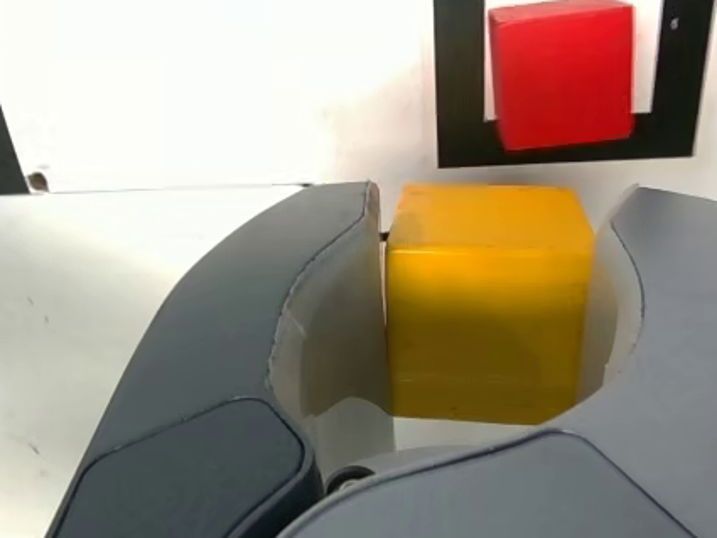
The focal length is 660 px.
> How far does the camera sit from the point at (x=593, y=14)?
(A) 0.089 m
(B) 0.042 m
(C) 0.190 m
C
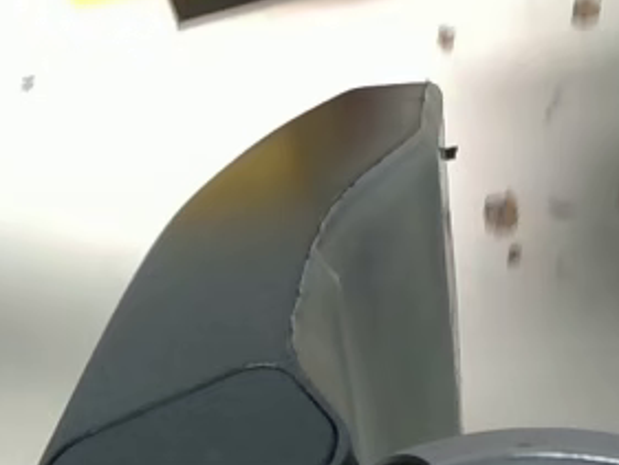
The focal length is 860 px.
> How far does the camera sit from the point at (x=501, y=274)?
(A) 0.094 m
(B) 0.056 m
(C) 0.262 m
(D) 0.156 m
C
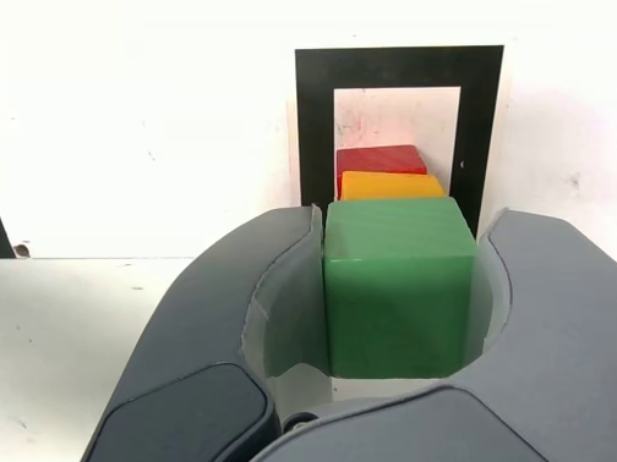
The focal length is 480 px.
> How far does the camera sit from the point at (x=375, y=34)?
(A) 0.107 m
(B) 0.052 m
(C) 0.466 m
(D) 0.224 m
D
